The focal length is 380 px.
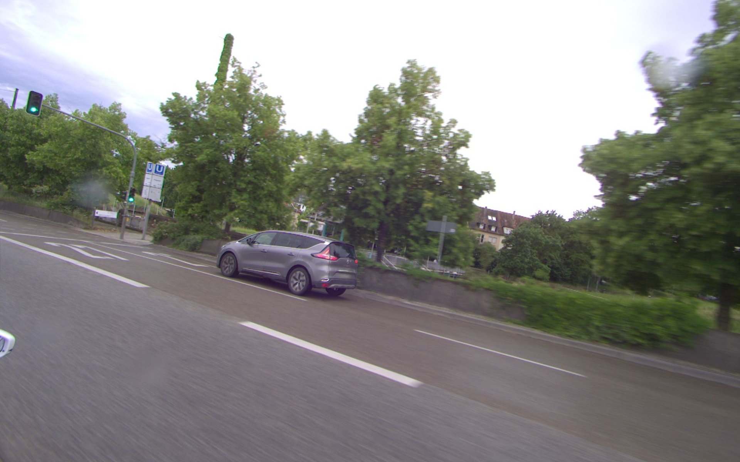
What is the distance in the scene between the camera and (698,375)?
25.9ft

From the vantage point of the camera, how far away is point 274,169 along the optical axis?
19.4m

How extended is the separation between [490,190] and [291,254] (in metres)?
8.72

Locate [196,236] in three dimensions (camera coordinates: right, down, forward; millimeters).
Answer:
(-8561, -211, 18605)

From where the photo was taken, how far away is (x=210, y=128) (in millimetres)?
18397

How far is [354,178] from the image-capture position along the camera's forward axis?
13.2 m

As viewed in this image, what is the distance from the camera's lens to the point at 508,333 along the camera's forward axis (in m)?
9.53

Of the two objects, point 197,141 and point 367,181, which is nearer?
point 367,181

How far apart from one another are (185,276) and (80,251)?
15.1 ft

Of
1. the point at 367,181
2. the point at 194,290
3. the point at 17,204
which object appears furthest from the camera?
the point at 17,204

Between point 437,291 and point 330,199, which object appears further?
point 330,199

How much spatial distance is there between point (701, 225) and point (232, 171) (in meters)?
18.2

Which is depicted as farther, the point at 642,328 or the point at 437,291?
the point at 437,291

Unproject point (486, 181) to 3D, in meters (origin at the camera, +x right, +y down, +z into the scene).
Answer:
(4.52, -2.29, 15.02)

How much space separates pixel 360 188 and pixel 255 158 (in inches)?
251

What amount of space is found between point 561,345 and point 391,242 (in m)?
9.01

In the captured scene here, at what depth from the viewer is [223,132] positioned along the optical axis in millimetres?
18836

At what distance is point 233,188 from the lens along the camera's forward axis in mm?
18879

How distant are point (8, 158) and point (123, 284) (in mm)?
35840

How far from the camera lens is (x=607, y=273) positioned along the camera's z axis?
11204 mm

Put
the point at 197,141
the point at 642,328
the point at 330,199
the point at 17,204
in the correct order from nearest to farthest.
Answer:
the point at 642,328, the point at 330,199, the point at 197,141, the point at 17,204

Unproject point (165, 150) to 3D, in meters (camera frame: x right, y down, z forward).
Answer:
(-9.80, -4.17, 18.10)

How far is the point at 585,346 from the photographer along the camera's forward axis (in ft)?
29.4
